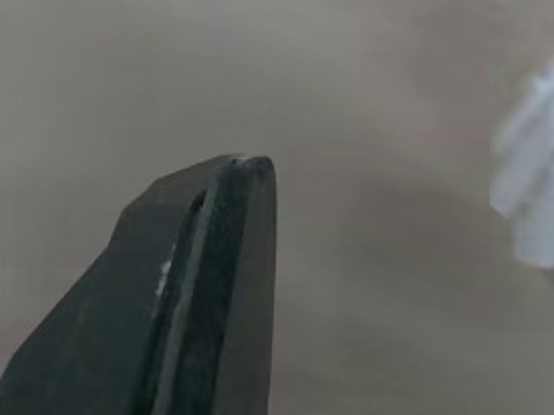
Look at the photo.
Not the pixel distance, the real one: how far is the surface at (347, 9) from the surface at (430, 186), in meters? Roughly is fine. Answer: Roughly 0.03 m.
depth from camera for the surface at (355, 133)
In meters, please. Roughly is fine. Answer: Roughly 0.11 m.
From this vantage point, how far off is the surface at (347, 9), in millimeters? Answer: Roughly 124 mm.
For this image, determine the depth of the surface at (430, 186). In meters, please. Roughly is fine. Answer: Roughly 0.11 m.
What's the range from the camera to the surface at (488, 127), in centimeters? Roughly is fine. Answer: Roughly 11 cm.
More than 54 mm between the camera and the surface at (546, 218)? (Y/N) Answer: Y.
